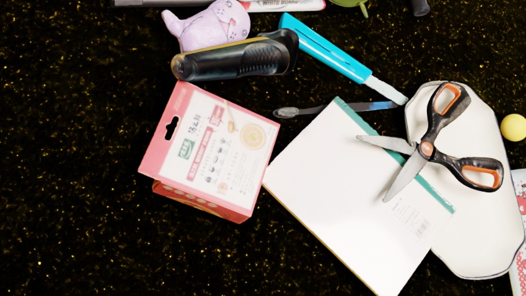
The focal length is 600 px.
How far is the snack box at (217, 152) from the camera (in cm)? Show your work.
Opposite edges: (155, 131), (262, 178)
Actual size across the view ≈ 12.8 cm
Apparent size = √((262 - 155)² + (178 - 131)²) = 117 px
Distance from the camera = focal length · actual size / apparent size = 600 · 12.8 / 117 = 65.6 cm
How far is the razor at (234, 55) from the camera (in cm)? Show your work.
Opposite edges: (172, 73), (298, 42)
Actual size across the view ≈ 14.9 cm
Apparent size = √((298 - 172)² + (73 - 42)²) = 130 px
Distance from the camera = focal length · actual size / apparent size = 600 · 14.9 / 130 = 68.8 cm
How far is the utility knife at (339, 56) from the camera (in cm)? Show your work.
Opposite edges: (279, 20), (401, 104)
Actual size across the view ≈ 19.8 cm
Apparent size = √((401 - 279)² + (104 - 20)²) = 148 px
Distance from the camera = focal length · actual size / apparent size = 600 · 19.8 / 148 = 80.3 cm
